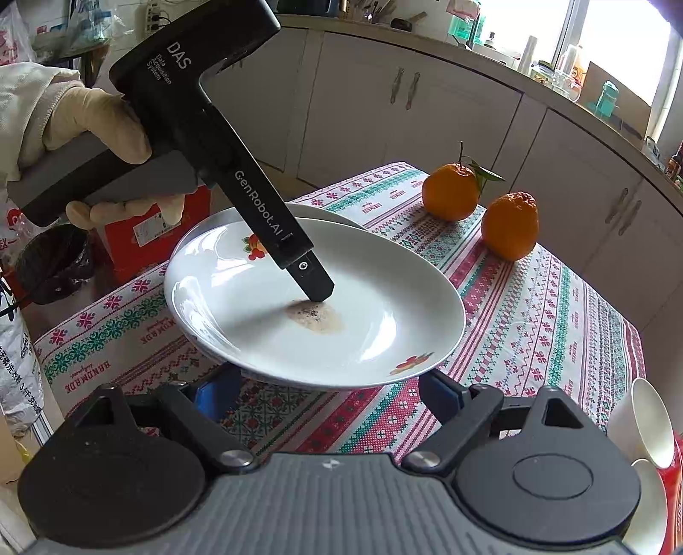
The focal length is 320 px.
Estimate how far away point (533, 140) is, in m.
0.75
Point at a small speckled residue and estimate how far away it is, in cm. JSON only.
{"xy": [316, 316], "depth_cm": 17.0}
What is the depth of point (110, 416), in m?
0.07
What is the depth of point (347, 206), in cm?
37.5
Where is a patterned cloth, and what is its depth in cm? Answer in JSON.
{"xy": [539, 326], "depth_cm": 30.7}
